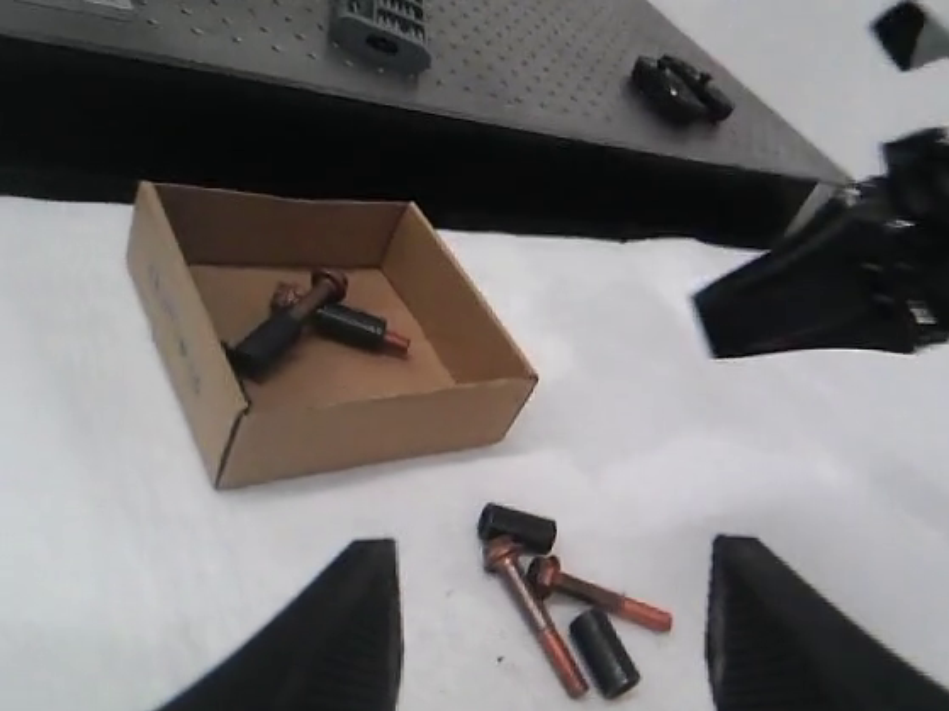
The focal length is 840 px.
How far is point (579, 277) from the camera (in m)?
0.607
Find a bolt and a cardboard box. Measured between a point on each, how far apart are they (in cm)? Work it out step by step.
Bolt: pixel (545, 577), depth: about 36.7 cm
Cardboard box: pixel (209, 250), depth: about 43.0 cm
Offset in the image plane: about 22.9 cm
Depth offset = 43.0 - 36.7 = 6.3 cm
Straight-line distance = sqrt(offset in the image plane^2 + depth offset^2) = sqrt(22.9^2 + 6.3^2) = 23.8 cm
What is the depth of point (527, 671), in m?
0.343
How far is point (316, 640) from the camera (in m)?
0.087
